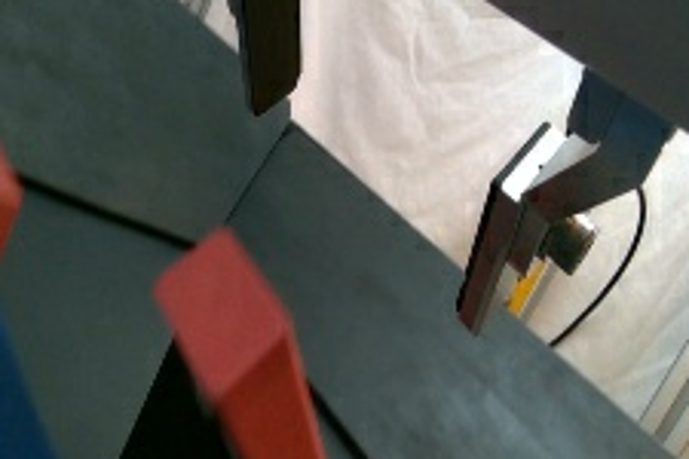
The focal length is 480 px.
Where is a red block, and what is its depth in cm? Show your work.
Position in the image: (231, 325)
Edge pixels: (225, 426), (305, 386)
Span in pixels = sqrt((305 - 225)^2 + (426 - 386)^2) = 89 px
True span: about 2.7 cm
Distance = focal length * true span / span in pixels = 480 * 2.7 / 89 = 14.6 cm
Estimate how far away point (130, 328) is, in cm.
32.8
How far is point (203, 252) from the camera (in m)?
0.15
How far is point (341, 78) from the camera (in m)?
0.72
